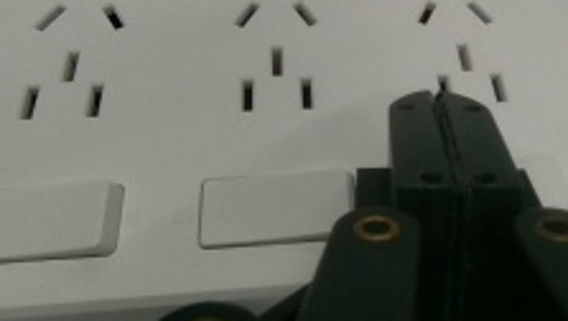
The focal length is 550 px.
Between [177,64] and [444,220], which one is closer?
[444,220]

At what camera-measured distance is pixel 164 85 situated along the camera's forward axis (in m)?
0.12

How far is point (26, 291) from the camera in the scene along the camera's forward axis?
105mm

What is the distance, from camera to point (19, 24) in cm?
13.3

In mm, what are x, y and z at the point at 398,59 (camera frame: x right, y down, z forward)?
(27, -23, 126)

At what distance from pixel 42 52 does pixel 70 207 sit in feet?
0.13

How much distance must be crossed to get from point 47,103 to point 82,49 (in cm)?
1.5

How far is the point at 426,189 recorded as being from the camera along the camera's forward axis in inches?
3.05

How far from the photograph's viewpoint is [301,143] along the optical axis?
0.381 feet

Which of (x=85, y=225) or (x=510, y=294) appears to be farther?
(x=85, y=225)

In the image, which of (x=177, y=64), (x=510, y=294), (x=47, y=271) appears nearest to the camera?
(x=510, y=294)

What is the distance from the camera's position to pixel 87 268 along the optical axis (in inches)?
4.18

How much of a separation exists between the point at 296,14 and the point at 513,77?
0.05 meters

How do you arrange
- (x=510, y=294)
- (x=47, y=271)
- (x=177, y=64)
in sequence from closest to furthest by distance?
(x=510, y=294) → (x=47, y=271) → (x=177, y=64)

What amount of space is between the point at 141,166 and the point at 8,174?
0.02 meters

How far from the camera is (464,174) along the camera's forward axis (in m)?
0.08

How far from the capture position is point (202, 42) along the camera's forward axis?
0.13 m

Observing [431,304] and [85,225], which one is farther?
[85,225]

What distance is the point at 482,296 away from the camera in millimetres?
80

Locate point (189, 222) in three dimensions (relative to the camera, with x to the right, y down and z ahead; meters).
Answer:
(-0.017, 0.011, 0.109)

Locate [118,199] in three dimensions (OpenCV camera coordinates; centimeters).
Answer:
(-3.0, 0.7, 11.1)

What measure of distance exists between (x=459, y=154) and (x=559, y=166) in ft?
0.14
